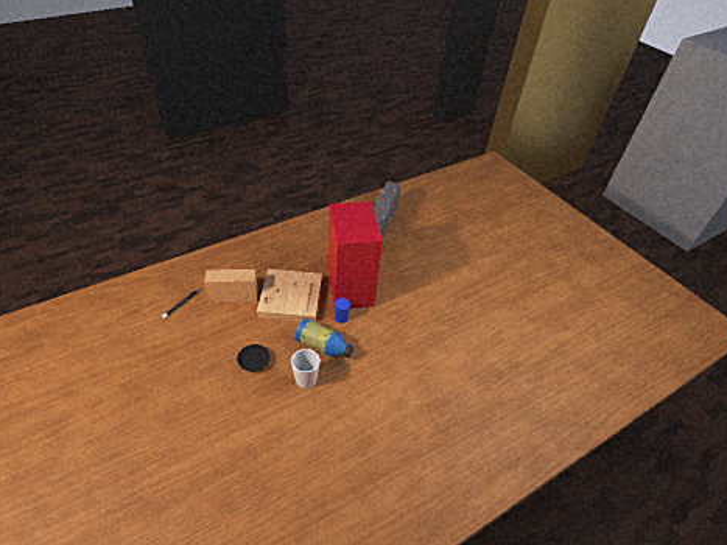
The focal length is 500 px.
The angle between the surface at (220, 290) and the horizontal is 90°.
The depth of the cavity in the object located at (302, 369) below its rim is 2.9 in.
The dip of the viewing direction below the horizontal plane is 45°.
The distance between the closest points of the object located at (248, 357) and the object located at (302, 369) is 2.8 in.
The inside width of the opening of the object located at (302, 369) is 2.3 in.
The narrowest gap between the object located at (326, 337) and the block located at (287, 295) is 0.8 in.
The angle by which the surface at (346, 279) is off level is 90°.
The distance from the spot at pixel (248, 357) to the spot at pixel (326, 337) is 7.7 in.
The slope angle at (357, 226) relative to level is 0°.
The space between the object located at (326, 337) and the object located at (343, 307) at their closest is 2.2 in.
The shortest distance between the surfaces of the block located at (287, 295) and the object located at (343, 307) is 1.8 in.
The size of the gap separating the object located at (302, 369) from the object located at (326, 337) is 1.7 in.
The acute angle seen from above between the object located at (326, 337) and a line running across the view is 27°.
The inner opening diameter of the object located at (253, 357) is 3.0 in.
